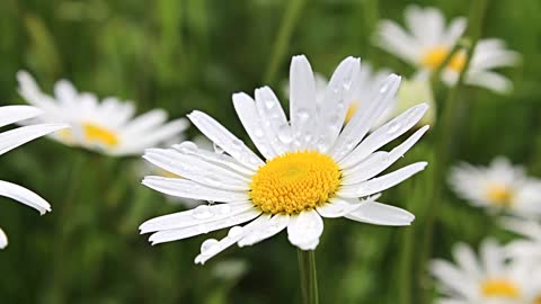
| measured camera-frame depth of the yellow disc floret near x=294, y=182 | 23.6 centimetres |
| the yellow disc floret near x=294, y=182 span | 1.5 centimetres |
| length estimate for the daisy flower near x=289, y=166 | 5.0 centimetres |
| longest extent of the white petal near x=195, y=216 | 1.8 centimetres |
